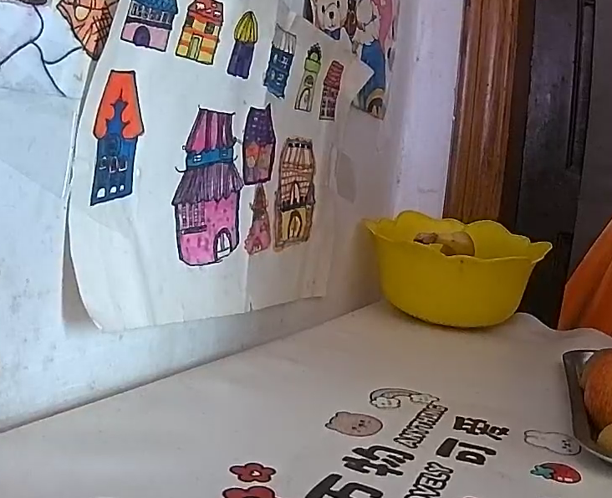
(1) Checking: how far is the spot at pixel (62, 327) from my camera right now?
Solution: 13.3 in
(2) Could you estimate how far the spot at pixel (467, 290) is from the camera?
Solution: 25.9 in
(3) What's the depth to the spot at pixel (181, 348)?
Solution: 17.6 in
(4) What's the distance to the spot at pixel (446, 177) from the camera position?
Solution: 33.3 in
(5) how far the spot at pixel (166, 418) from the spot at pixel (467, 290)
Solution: 16.0 in
